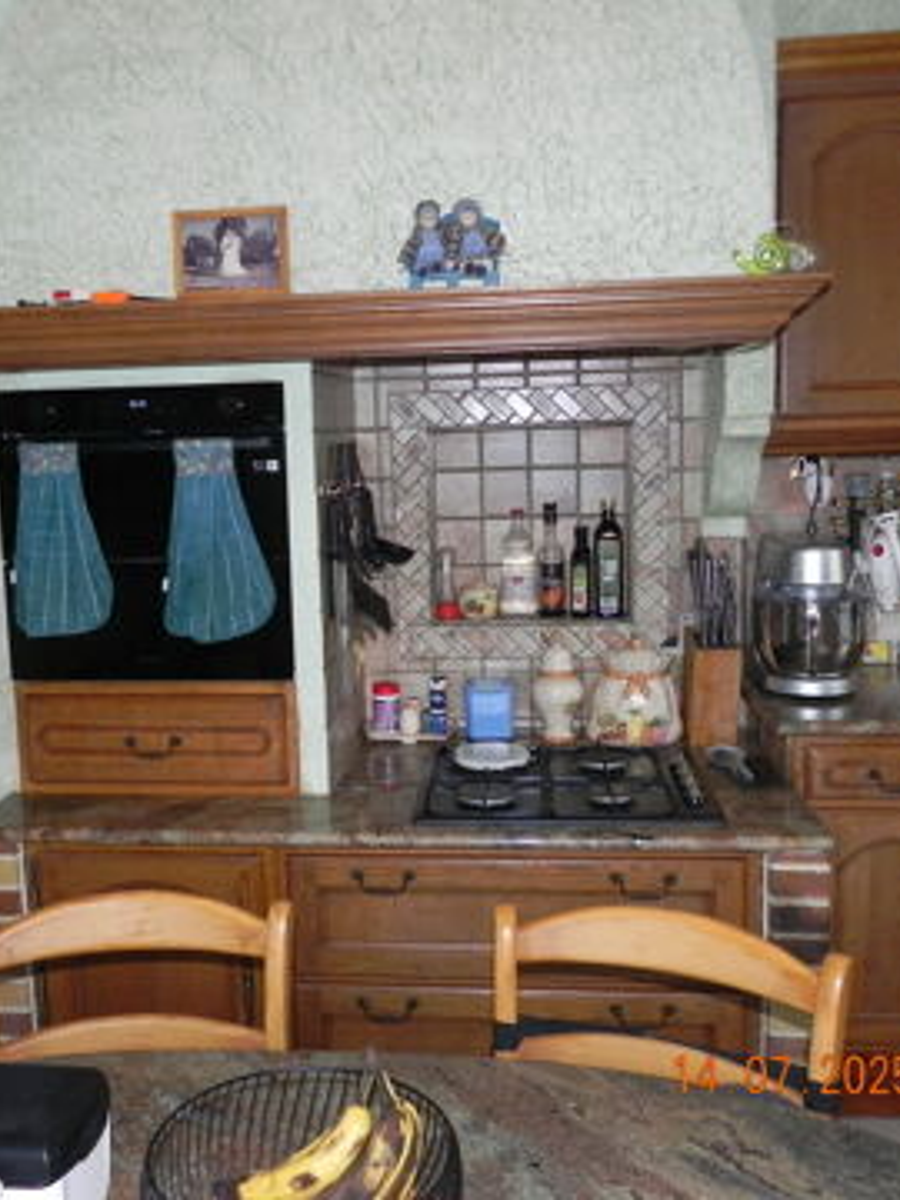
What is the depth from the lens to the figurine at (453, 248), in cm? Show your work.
Edges: (402, 246), (506, 246)
True size across the view ~ 20.2 cm
Size in the image = 506 - 402 = 104 px
Focal length ~ 1200 px
Depth = focal length * true size / size in the image = 1200 * 20.2 / 104 = 233.1 cm
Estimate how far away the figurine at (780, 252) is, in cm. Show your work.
Edges: (733, 259), (815, 252)
True size across the view ~ 14.9 cm
Size in the image = sqrt((815 - 733)**2 + (259 - 252)**2) = 82 px
Depth = focal length * true size / size in the image = 1200 * 14.9 / 82 = 218.0 cm
